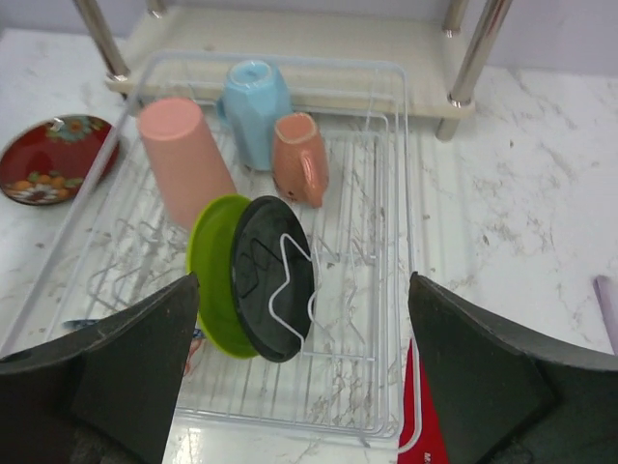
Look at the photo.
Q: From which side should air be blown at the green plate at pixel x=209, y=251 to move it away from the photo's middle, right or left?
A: Right
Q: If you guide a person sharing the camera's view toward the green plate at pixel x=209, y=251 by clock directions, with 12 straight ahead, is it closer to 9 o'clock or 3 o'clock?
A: 9 o'clock
